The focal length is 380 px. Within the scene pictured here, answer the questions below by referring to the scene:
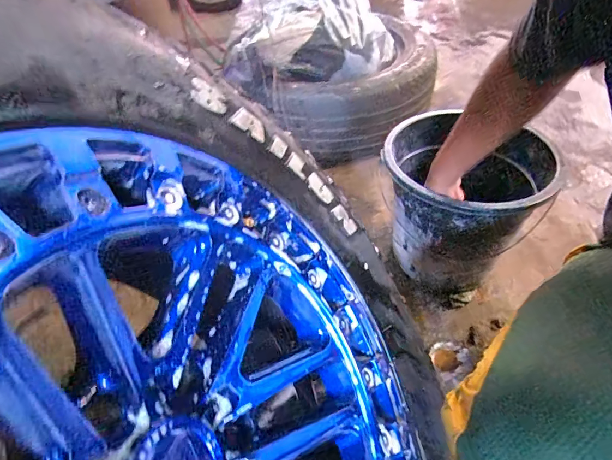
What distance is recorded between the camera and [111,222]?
23.7 cm

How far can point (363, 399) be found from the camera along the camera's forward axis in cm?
38.4

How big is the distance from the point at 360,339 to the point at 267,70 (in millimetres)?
769

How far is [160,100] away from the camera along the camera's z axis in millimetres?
290

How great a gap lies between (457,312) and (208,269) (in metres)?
0.623

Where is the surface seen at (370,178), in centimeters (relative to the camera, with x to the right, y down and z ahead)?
(19.0, -15.3, 113.5)

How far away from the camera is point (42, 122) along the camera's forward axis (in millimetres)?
216

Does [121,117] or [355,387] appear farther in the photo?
[355,387]

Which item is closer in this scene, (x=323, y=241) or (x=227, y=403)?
(x=227, y=403)

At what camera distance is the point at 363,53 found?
1.047m

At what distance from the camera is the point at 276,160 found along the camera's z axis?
1.284ft

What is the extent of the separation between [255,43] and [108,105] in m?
0.826

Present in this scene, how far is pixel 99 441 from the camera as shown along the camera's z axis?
233 millimetres

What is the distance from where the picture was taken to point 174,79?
30.4cm

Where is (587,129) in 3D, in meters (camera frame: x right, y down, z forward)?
(0.828, -0.294, 1.123)

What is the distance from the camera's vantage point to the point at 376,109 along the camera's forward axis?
3.366 ft

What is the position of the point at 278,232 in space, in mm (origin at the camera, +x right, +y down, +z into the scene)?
(-27, 2, 373)

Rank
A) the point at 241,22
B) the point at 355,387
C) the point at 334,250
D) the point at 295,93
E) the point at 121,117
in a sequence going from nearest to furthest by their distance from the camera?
the point at 121,117
the point at 355,387
the point at 334,250
the point at 295,93
the point at 241,22

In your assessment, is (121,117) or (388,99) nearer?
(121,117)

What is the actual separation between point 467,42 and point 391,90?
2.668 feet

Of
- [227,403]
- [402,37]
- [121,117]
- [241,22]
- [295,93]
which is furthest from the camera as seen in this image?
[241,22]

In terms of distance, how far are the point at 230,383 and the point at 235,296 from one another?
74 mm

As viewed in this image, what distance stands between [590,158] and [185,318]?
3.998 ft
